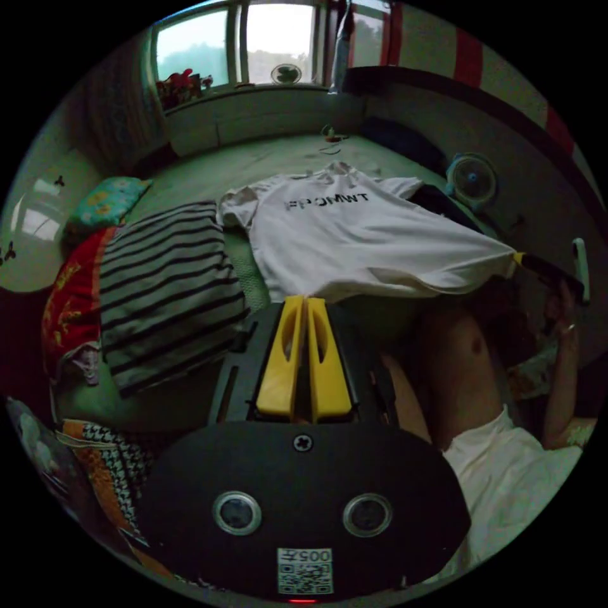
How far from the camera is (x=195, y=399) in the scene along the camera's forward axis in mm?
270

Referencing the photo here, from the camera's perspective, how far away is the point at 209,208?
0.36 m

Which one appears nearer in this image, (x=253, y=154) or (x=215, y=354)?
(x=215, y=354)

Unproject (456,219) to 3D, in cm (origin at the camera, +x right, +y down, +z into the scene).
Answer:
(47.4, -28.3, 40.2)

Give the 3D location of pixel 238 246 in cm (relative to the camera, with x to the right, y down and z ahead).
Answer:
(-17.1, -15.8, 41.4)

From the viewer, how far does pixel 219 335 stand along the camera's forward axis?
272 mm

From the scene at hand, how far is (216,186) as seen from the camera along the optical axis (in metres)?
0.57

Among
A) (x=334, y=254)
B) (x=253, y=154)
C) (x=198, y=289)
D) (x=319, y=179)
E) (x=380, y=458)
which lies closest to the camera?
(x=380, y=458)

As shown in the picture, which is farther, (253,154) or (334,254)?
(253,154)

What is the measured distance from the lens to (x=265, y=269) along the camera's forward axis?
0.39 m

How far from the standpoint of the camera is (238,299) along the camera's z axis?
0.31 meters

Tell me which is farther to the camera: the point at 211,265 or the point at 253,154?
the point at 253,154

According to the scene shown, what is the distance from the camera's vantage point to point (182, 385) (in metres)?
0.26

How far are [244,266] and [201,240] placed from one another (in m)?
0.12

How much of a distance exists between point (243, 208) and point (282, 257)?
0.700 feet

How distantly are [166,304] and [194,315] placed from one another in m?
0.05

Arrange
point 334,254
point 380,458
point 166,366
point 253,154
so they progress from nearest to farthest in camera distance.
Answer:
point 380,458 < point 166,366 < point 334,254 < point 253,154

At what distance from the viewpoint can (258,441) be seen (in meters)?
0.05

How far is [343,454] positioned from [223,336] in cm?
27.5

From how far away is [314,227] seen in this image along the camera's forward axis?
45.0cm

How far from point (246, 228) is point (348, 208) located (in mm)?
304

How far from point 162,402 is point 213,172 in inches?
38.01

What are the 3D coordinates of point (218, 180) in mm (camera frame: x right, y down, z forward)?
(-380, -554, 599)
